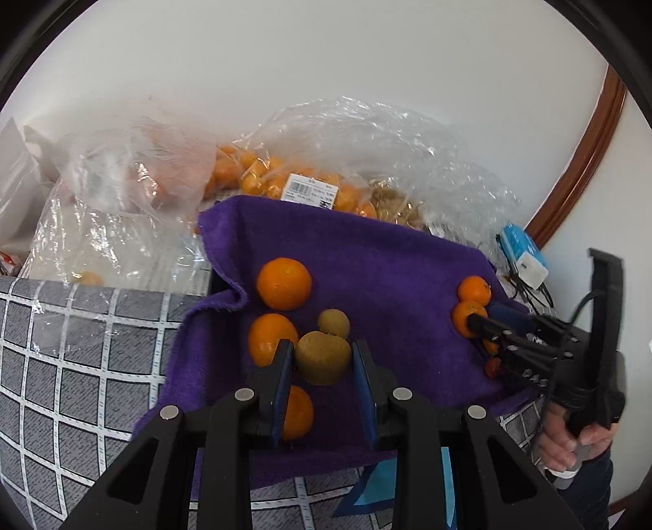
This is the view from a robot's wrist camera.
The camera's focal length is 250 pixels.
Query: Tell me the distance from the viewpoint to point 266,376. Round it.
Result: 3 inches
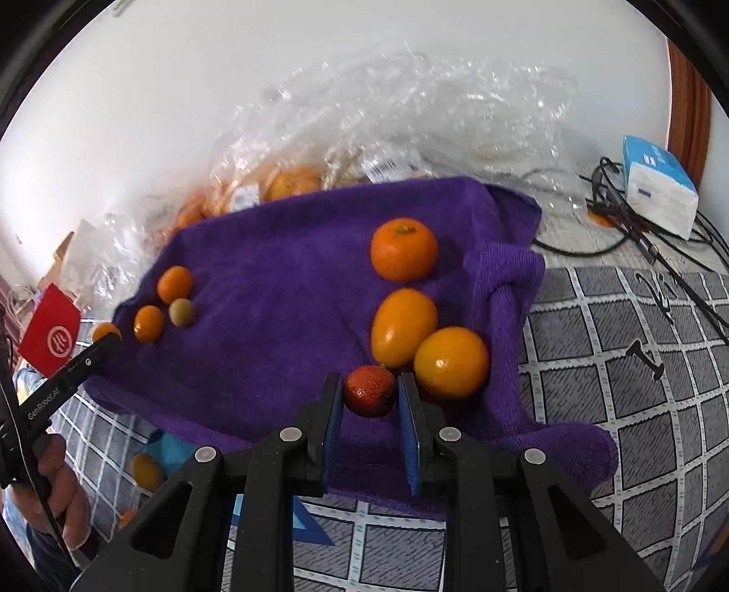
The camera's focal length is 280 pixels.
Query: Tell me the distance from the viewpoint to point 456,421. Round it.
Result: 5 inches
